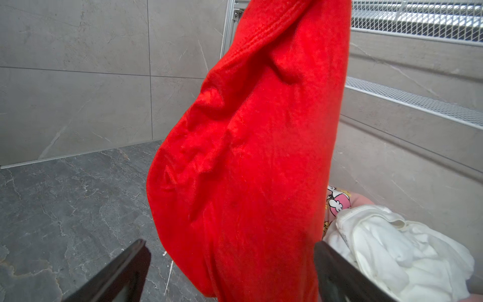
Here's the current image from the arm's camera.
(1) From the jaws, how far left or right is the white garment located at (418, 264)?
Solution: 24.7 cm right.
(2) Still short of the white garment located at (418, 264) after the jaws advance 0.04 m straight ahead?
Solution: yes
